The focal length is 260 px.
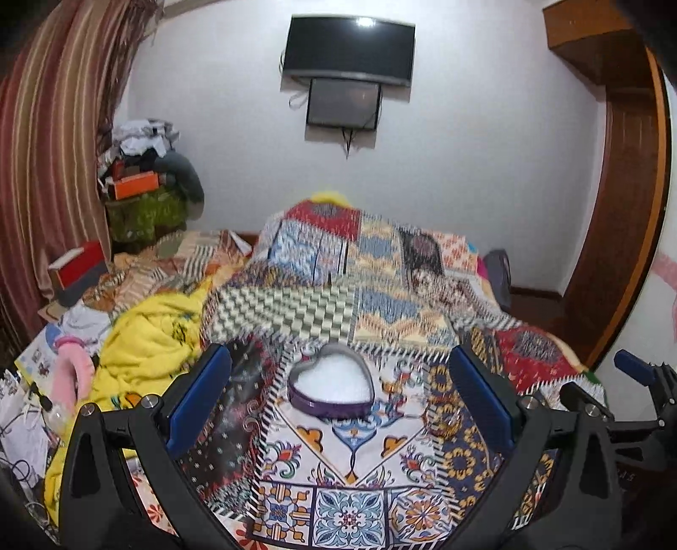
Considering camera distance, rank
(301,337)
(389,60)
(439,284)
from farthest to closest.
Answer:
(389,60)
(439,284)
(301,337)

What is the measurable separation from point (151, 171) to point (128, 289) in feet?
2.953

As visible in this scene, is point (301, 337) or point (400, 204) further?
point (400, 204)

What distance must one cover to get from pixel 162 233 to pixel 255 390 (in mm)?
1150

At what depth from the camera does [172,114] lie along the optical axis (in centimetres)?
127.6

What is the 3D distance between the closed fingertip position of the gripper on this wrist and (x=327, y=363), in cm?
20.0

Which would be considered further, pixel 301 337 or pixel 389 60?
pixel 389 60

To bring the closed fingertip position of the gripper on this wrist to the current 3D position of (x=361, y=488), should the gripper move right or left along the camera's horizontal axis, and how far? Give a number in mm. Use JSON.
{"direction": "right", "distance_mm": 21}

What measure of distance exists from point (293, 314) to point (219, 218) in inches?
60.12

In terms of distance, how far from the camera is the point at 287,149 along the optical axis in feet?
4.663

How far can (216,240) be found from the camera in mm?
1017

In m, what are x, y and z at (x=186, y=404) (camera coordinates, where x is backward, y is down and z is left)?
(-0.070, 0.045, 0.053)

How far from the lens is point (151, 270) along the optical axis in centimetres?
74.4

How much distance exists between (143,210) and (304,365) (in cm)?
144.9

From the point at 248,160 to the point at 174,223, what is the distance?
64.4 centimetres

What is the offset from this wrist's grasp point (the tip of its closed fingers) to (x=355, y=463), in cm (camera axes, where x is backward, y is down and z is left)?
(-7.9, 15.6, -1.6)

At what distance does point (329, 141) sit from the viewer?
1389 millimetres

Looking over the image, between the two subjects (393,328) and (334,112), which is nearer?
(393,328)

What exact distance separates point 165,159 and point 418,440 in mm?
1693

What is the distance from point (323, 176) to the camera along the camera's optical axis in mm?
1493

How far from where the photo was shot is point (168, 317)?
1.401 ft

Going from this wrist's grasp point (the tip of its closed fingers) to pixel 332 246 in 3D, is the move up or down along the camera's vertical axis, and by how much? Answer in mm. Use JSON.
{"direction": "up", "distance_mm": 111}

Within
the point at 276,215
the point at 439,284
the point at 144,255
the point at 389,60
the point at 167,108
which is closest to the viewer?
the point at 439,284

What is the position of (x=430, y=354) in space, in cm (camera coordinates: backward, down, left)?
(-35.9, 12.3, -13.7)

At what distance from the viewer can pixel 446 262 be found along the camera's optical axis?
81.1cm

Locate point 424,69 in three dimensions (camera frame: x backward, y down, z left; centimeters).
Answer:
(-112.7, -119.9, -50.0)

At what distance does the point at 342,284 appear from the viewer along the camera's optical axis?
0.618 meters
